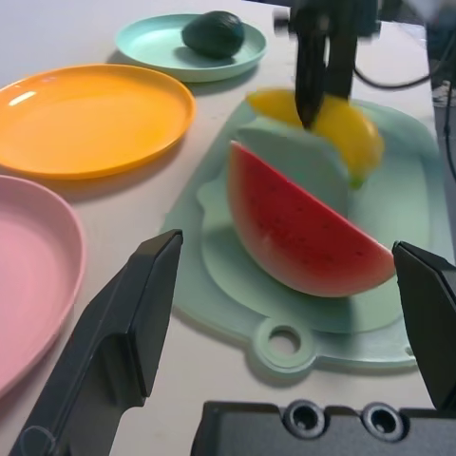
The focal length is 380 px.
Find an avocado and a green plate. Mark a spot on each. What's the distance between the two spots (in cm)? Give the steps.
Avocado: pixel (214, 32), depth ≈ 47.7 cm
Green plate: pixel (146, 40), depth ≈ 52.3 cm
Offset across the image ≈ 10.1 cm
Depth offset = 52.3 - 47.7 = 4.6 cm
Total distance = √(offset across the image² + depth offset²) = √(10.1² + 4.6²) = 11.1 cm
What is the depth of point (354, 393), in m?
0.213
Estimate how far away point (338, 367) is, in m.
0.225
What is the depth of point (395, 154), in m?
0.379
